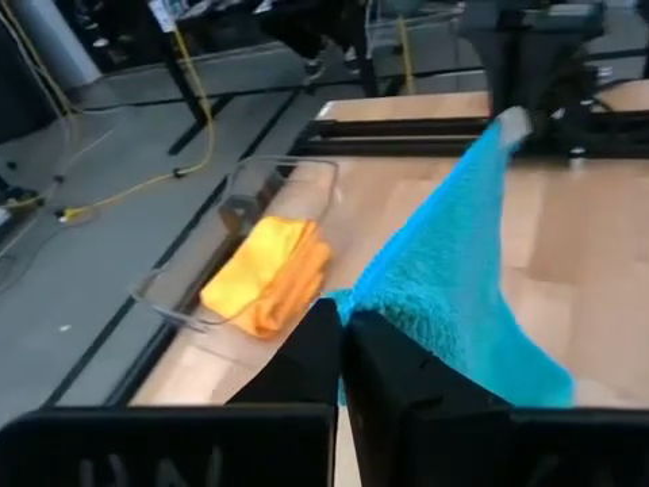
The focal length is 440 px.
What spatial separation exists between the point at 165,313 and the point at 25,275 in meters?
2.583

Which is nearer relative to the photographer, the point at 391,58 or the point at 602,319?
the point at 602,319

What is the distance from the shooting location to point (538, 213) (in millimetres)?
531

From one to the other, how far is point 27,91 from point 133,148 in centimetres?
186.8

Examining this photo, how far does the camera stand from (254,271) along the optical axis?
0.547m

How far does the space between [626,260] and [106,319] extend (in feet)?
6.974

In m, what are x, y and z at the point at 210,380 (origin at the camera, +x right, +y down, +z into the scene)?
(-0.131, 0.157, 0.493)

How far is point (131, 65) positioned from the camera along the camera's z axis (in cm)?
491.6

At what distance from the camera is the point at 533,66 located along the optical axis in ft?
0.908

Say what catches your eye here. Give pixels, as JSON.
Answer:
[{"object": "turquoise towel", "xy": [445, 279]}]

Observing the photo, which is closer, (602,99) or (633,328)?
(633,328)

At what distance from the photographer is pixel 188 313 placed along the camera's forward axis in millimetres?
574

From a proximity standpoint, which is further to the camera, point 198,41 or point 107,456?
point 198,41

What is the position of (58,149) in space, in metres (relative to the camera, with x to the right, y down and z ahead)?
(-2.496, -0.881, 3.968)

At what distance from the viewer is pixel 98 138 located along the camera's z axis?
381.5 centimetres

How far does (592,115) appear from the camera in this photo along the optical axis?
1.930 ft

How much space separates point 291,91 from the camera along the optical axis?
3263mm

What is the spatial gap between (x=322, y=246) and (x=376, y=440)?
19.23 inches
